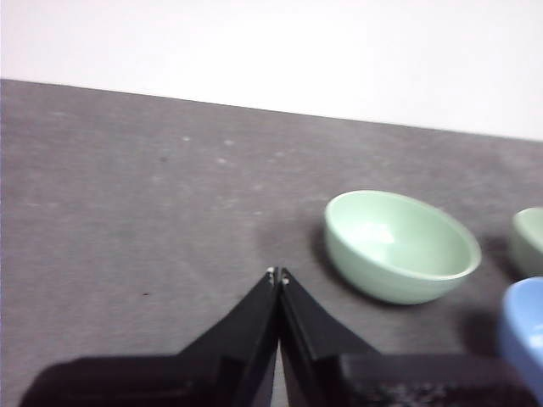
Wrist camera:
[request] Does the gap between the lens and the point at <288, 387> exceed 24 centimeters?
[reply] No
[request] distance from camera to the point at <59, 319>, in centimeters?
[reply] 26.9 centimeters
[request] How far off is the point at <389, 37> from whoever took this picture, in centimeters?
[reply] 76.4 centimeters
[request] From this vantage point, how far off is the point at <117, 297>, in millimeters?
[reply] 296 millimeters
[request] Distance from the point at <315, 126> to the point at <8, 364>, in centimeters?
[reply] 62.7 centimeters
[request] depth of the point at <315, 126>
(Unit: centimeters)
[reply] 75.8 centimeters
